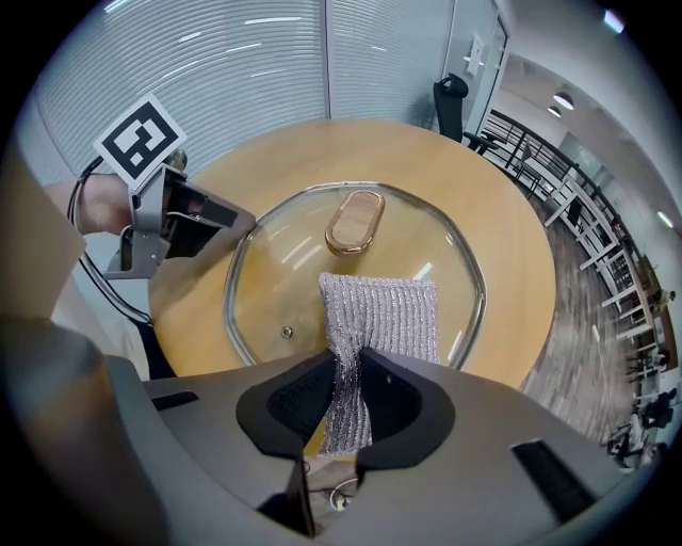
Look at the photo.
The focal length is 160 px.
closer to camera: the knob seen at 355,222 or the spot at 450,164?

The knob seen at 355,222.

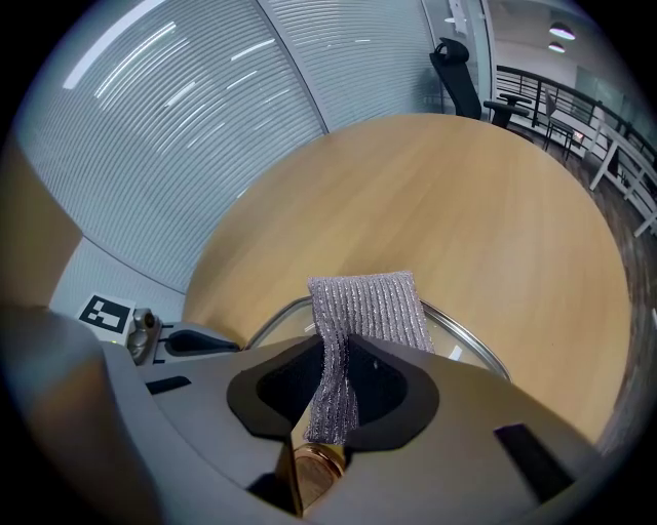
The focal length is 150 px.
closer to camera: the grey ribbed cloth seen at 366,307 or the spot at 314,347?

The spot at 314,347.

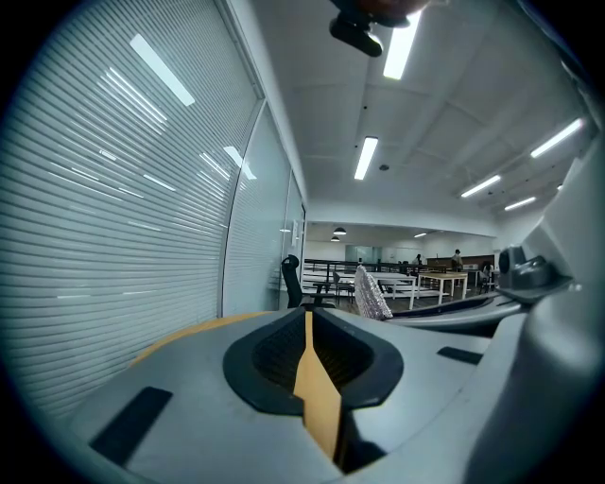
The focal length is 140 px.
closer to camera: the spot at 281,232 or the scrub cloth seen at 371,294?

The scrub cloth seen at 371,294.

